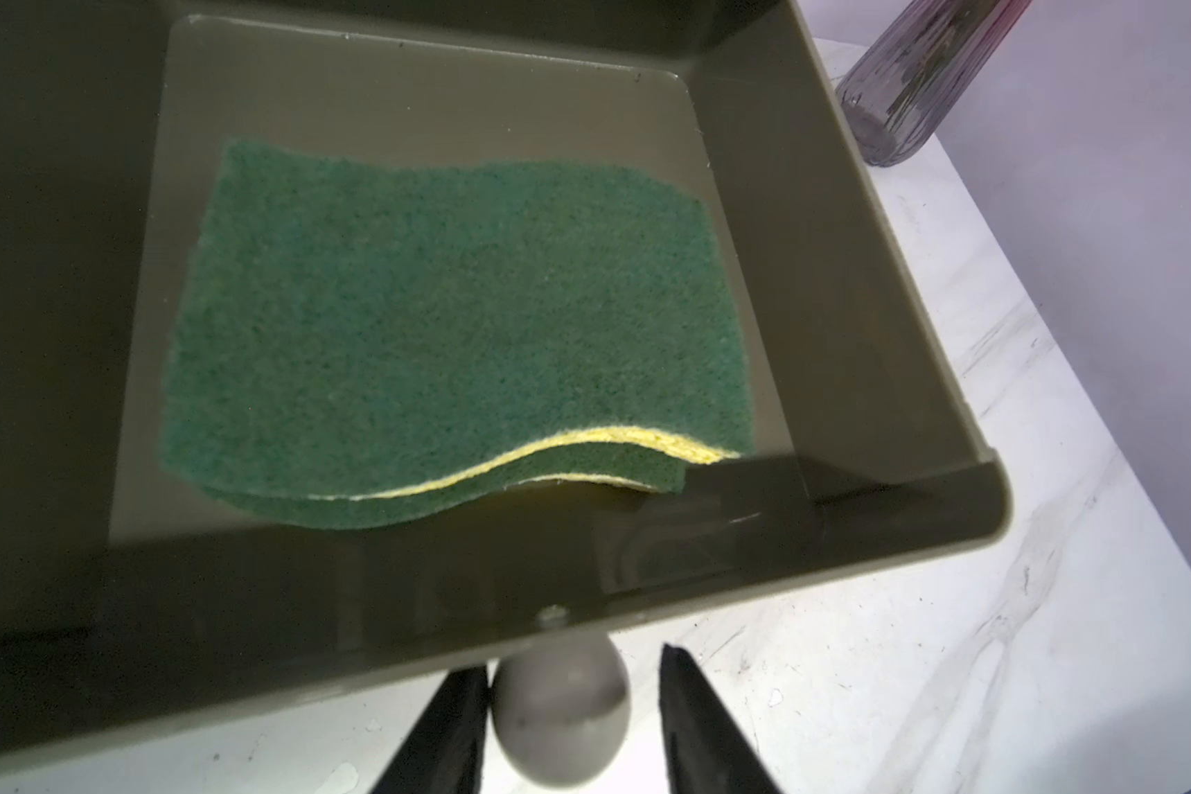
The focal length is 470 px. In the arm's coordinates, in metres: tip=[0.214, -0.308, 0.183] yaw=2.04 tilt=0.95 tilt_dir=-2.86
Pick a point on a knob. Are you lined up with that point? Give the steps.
Knob: at (563, 712)
Going straight down, the gripper lands at: (579, 673)
Gap right in the image ~ -0.006 m
Gap up in the image ~ -0.006 m
Image right, in the arm's axes = (cos(yaw), sin(yaw)) = (cos(2.04), sin(2.04)) = (-0.452, 0.892)
Image up, in the arm's axes = (-sin(yaw), cos(yaw)) = (-0.892, -0.452)
Move = gap right * image right + gap up * image up = -0.006 * (-0.452, 0.892) + (-0.006) * (-0.892, -0.452) = (0.008, -0.003) m
New position = tip + move = (0.214, -0.308) + (0.008, -0.003) = (0.222, -0.311) m
Distance to move = sqrt(0.008**2 + (-0.003)**2) = 0.009 m
Lined up (within 0.02 m)? 0.009 < 0.02, so yes
